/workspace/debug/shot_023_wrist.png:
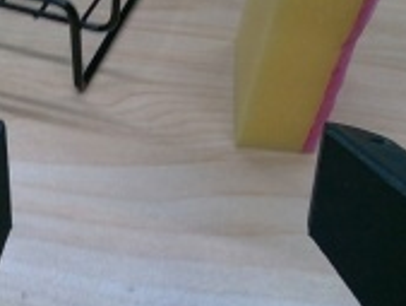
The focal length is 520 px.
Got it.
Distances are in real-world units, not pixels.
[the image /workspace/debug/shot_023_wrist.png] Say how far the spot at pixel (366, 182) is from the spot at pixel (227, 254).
93 millimetres
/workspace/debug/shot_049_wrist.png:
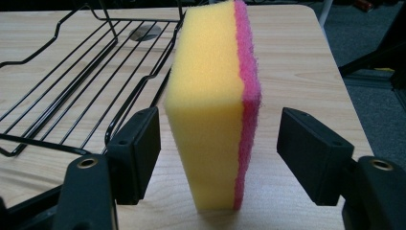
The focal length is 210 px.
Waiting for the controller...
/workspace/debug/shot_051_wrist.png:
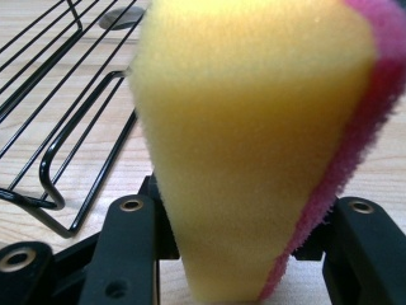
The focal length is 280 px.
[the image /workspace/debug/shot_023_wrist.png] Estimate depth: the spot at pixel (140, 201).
185 millimetres
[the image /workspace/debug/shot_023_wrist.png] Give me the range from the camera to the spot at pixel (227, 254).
176 millimetres
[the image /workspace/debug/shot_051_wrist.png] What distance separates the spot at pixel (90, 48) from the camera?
251 millimetres
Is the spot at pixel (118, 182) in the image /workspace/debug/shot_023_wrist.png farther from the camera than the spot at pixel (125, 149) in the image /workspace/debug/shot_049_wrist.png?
yes
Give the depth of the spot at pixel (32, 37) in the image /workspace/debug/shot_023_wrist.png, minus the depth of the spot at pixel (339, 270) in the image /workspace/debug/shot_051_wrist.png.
167 millimetres
